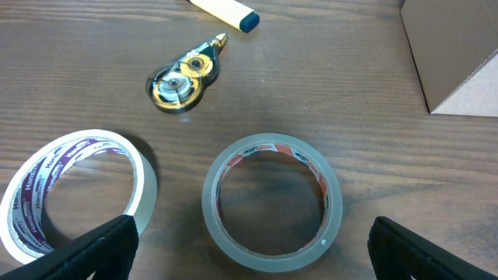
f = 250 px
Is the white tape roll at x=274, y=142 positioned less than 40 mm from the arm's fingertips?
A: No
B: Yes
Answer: A
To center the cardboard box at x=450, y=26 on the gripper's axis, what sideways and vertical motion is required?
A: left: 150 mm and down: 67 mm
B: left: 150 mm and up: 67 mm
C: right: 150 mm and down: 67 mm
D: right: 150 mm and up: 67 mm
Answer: D
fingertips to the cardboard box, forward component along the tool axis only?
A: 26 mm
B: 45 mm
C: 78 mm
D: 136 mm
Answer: D
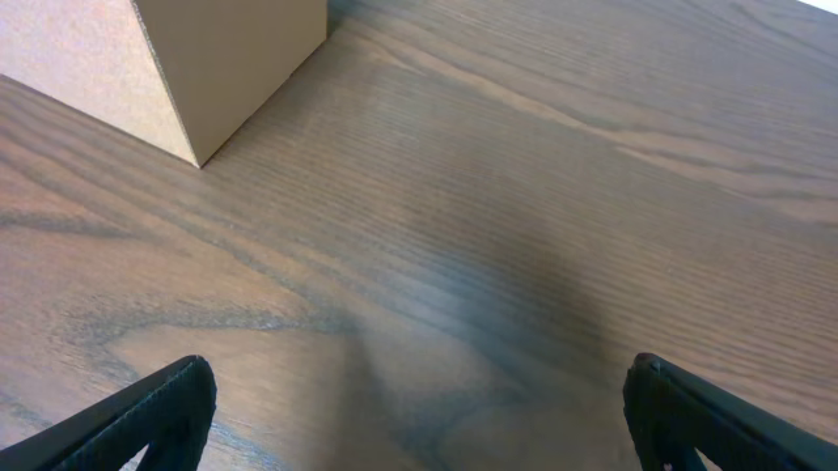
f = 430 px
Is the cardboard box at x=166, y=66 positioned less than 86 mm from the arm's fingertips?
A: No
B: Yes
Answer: A
